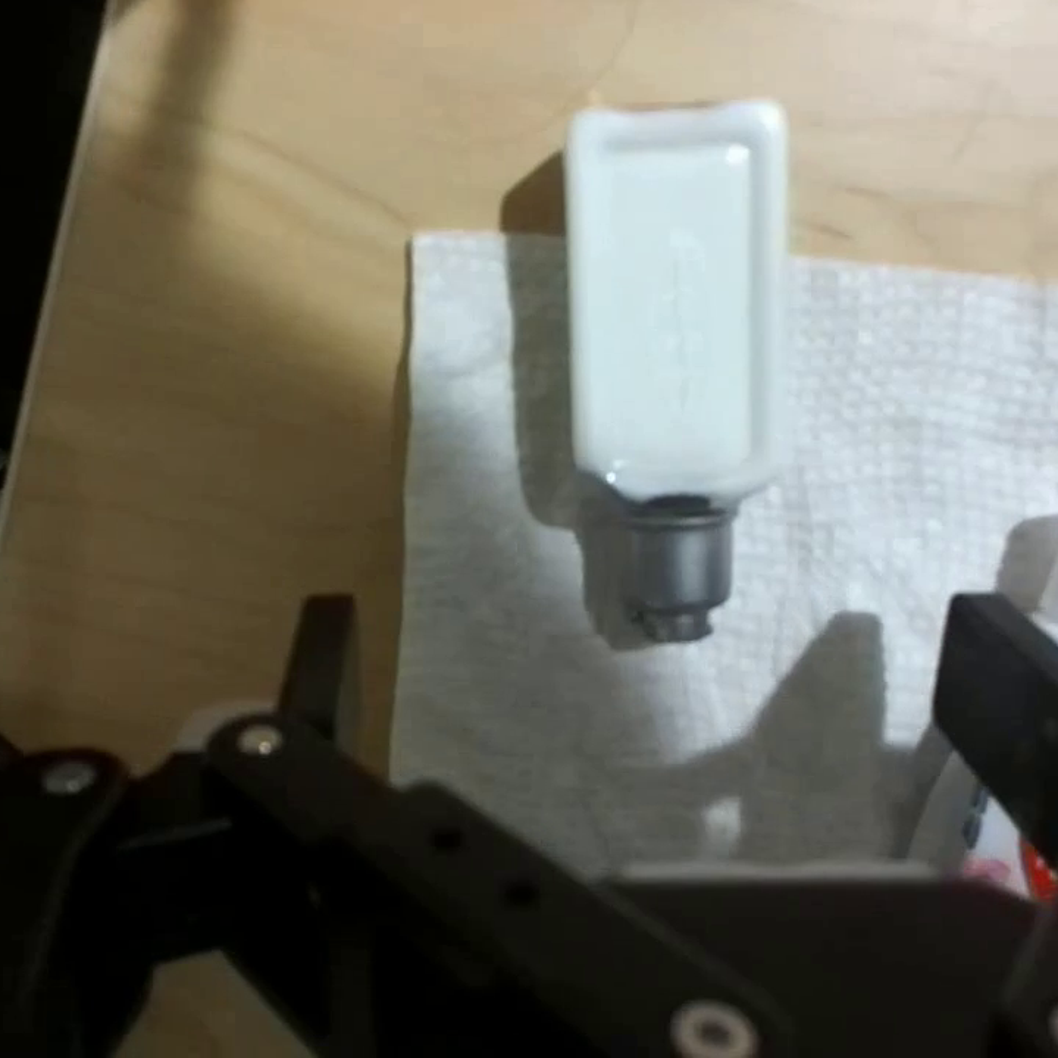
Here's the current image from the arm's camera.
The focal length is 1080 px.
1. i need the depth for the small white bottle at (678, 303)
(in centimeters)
15.5 cm.
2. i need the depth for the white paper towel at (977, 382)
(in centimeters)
17.4 cm.
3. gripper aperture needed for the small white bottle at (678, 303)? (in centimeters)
3.1 cm.
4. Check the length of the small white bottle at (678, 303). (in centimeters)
7.9 cm.
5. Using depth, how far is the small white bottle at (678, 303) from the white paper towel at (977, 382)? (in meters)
0.057 m.
